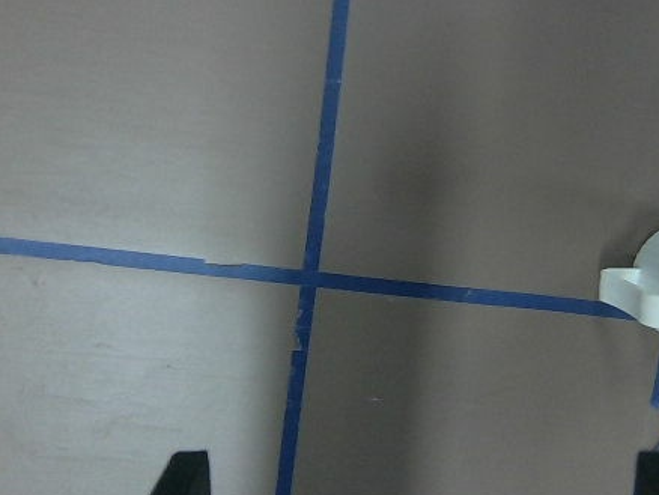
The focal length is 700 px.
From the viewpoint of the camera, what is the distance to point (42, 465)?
1.462ft

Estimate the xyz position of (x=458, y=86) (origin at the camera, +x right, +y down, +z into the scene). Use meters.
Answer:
(0.078, -0.098, 0.418)

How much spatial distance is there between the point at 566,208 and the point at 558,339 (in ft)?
0.282

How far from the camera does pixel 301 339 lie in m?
0.441

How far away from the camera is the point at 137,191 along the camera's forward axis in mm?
418

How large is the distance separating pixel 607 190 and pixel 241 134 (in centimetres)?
23.2

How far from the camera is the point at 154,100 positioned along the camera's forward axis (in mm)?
409

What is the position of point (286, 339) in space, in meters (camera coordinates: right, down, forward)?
(-0.027, 0.057, 0.440)

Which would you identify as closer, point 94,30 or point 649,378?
point 94,30

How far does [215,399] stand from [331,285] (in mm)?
102

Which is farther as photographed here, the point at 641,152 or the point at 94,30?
the point at 641,152

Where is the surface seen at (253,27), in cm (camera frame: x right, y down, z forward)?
(-4.4, -12.8, 40.5)

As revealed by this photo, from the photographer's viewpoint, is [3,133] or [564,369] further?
[564,369]

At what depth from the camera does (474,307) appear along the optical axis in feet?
1.455

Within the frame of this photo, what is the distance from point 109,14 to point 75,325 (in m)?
0.185

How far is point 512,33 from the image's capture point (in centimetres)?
41.3

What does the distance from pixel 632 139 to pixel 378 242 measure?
6.85 inches

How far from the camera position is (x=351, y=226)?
429 millimetres

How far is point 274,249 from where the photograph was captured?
1.408ft

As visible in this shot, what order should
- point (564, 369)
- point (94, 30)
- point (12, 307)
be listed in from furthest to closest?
point (564, 369) → point (12, 307) → point (94, 30)

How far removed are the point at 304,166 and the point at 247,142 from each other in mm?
37

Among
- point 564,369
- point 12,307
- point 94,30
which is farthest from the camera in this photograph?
point 564,369

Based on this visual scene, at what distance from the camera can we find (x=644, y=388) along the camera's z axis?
0.462 meters
